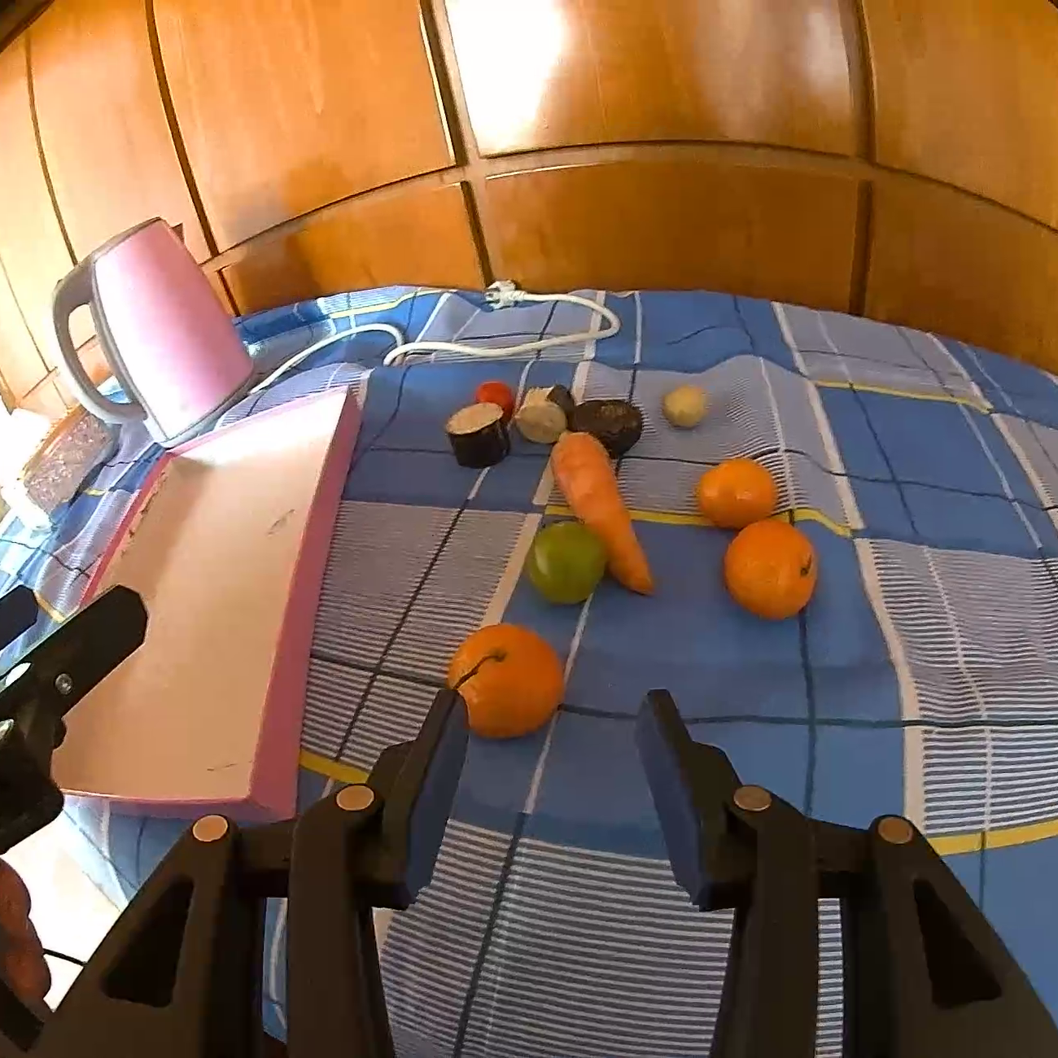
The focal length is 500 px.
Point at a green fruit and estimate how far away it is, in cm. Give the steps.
Pixel: (567, 561)
Edges: (541, 595), (588, 529)
Size in the image = √((588 − 541)² + (595 − 529)²) = 81 px
Physical size ≈ 3.3 cm
Distance = focal length × physical size / size in the image = 500 × 3.3 / 81 = 20.4 cm
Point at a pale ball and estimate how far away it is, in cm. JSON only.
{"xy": [685, 404], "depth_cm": 27.7}
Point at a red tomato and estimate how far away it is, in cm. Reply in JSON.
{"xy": [496, 394], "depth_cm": 30.8}
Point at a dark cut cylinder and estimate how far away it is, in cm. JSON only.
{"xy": [479, 435], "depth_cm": 27.3}
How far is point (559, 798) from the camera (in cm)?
15.3
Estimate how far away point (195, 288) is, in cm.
34.5
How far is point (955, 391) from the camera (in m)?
0.28
